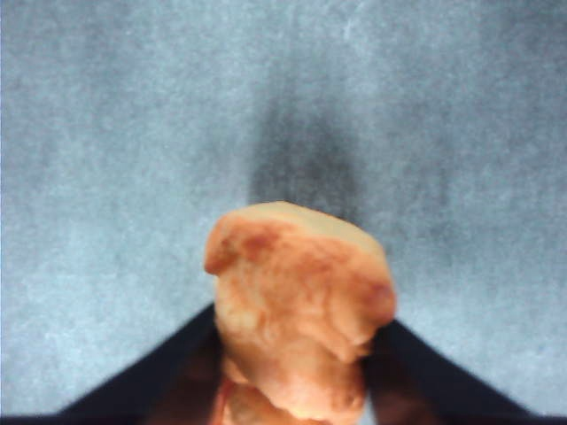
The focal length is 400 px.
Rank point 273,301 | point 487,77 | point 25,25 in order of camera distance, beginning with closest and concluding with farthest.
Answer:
point 273,301 → point 487,77 → point 25,25

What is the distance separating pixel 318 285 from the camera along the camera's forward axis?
0.084 metres

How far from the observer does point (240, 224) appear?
9.4 centimetres

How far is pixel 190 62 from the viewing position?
0.425 feet

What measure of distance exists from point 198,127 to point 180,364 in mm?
79

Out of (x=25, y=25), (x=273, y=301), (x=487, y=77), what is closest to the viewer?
(x=273, y=301)

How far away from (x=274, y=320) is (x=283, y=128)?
66 millimetres

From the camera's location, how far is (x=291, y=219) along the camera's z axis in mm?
97

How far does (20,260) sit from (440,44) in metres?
0.172

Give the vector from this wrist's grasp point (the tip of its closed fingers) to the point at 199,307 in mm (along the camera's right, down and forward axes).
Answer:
(-35, 6, 26)

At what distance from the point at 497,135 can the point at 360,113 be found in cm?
4.0

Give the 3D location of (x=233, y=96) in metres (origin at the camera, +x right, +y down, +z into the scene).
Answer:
(-0.018, -0.037, 0.129)

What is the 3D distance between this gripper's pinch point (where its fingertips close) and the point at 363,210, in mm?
38

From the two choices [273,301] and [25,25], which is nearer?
[273,301]

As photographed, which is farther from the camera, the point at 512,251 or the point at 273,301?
the point at 512,251

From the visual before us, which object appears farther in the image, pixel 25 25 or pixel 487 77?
pixel 25 25

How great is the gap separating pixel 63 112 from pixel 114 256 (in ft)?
0.180

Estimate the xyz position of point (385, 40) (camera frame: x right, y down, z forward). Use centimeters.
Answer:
(2.8, -5.0, 11.7)

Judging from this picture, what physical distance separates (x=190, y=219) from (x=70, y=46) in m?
0.071

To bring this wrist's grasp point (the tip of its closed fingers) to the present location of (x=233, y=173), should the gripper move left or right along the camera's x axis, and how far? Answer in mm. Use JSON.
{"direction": "left", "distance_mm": 20}

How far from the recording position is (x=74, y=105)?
0.141 meters

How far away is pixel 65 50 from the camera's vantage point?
137 mm

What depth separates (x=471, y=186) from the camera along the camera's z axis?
0.121m

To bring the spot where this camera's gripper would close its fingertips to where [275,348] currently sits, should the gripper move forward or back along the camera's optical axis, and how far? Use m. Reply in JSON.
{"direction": "back", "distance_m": 0.038}

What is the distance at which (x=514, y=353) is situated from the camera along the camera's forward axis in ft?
0.427

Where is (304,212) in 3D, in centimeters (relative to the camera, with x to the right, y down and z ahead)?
(0.4, 0.0, 10.6)

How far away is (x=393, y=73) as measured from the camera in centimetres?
11.9
